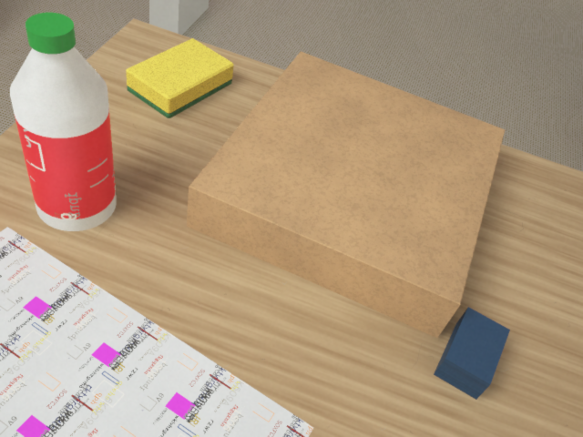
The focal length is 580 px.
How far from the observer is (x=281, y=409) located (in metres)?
0.418

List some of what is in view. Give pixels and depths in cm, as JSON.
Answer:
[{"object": "box", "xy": [354, 190], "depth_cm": 50.7}, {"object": "block", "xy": [472, 353], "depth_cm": 44.6}, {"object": "sponge", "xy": [179, 77], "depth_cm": 61.2}, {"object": "bottle", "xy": [64, 127], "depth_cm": 41.0}]

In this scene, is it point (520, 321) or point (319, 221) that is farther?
point (520, 321)

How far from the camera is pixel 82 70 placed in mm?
406

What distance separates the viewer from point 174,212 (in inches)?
20.62

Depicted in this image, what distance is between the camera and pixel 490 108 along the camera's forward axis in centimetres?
204.4

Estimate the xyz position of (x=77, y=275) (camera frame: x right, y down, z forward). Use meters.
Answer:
(-0.170, 0.045, 0.463)

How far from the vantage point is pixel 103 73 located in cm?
64.0

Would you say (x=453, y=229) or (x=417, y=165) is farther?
(x=417, y=165)

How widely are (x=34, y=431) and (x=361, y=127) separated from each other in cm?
37.9

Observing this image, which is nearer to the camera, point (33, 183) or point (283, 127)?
point (33, 183)

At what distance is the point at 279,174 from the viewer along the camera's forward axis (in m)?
0.505

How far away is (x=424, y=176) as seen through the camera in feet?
1.758

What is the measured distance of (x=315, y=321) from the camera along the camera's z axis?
47.2cm

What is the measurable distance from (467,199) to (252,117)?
8.35 inches

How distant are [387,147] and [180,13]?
1.588 meters

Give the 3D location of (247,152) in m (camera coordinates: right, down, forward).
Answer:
(-0.039, -0.059, 0.516)

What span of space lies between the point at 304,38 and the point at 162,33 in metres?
1.514
